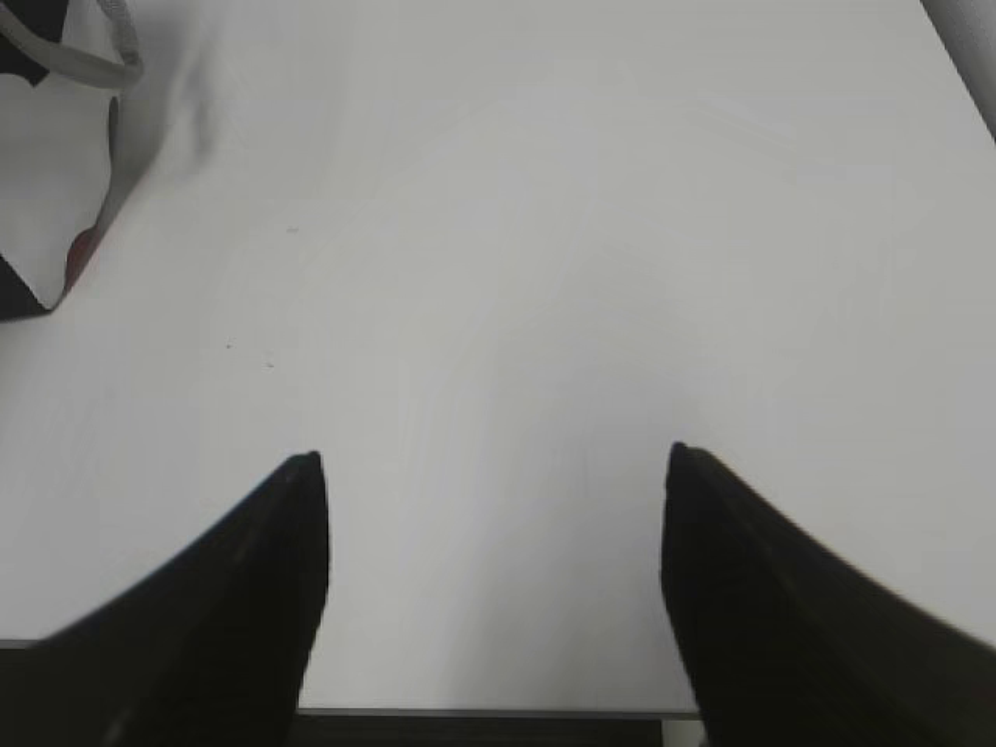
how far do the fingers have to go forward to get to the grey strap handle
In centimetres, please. Counting only the direction the gripper points, the grey strap handle is ahead of the jaw tips by 31.5 cm.
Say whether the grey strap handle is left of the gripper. yes
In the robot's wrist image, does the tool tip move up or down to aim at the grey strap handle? Aiming the end effector at the grey strap handle requires, in the camera image, a move up.
